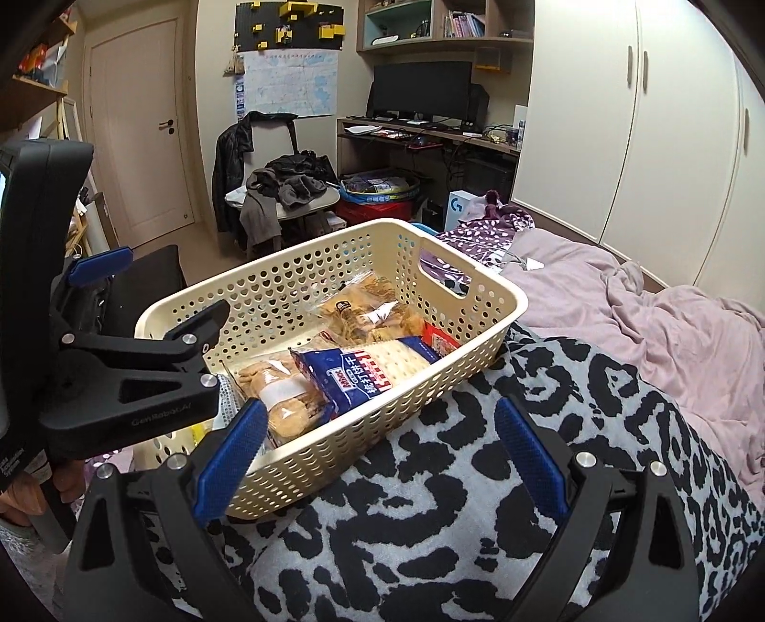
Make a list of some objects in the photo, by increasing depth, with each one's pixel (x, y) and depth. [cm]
1. blue cracker bag: [348, 378], 17.2 cm
2. beige plastic basket: [272, 299], 28.3 cm
3. black computer monitor: [442, 89], 130.1 cm
4. black jacket: [228, 171], 130.7 cm
5. wooden desk: [343, 123], 186.2 cm

